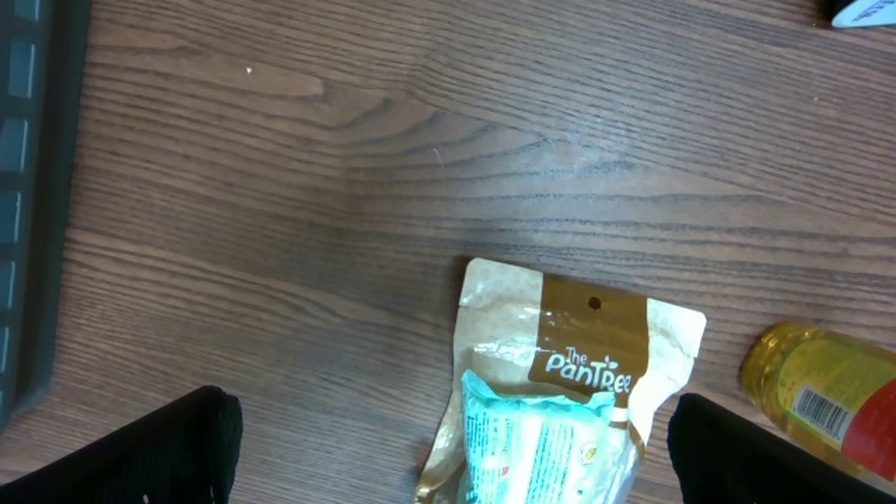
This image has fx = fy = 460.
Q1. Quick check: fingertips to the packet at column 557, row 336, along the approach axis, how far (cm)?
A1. Around 12.8 cm forward.

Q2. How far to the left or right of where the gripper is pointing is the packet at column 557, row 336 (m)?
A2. About 0.059 m to the right.

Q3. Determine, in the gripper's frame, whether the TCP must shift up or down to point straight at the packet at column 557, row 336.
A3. To aim directly at the packet at column 557, row 336, the end effector must shift, in its own frame, down.

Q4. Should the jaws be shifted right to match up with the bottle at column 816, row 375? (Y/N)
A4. Y.

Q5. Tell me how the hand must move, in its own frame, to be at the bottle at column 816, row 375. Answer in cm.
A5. It's 19.0 cm to the right, 8.7 cm down and 11.0 cm forward in the gripper's frame.

